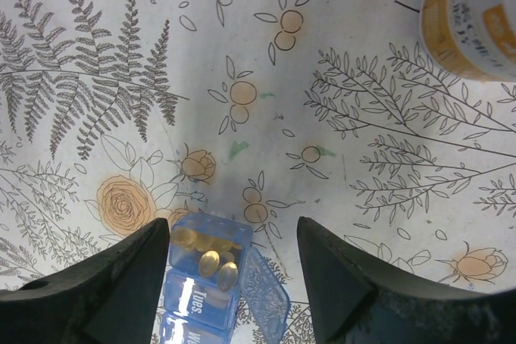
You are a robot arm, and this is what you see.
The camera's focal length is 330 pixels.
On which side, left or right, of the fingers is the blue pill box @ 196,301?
Left
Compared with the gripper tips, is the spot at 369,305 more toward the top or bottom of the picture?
Bottom
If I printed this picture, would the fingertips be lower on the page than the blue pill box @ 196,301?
No
